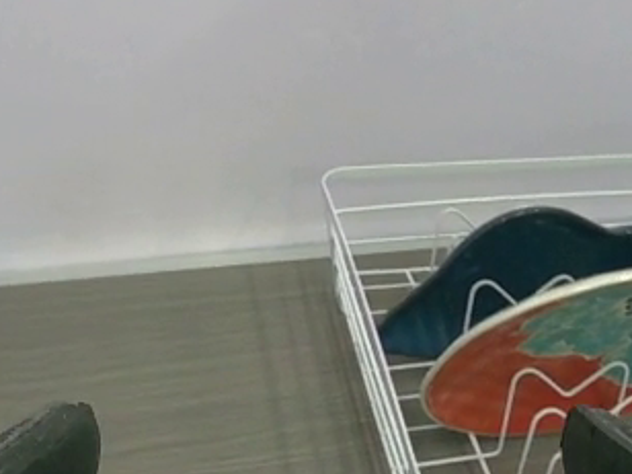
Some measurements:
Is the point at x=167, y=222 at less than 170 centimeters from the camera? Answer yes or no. yes
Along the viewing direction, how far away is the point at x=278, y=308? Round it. I'd estimate 67 centimeters.
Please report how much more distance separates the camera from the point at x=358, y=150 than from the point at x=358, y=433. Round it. About 14 centimeters.
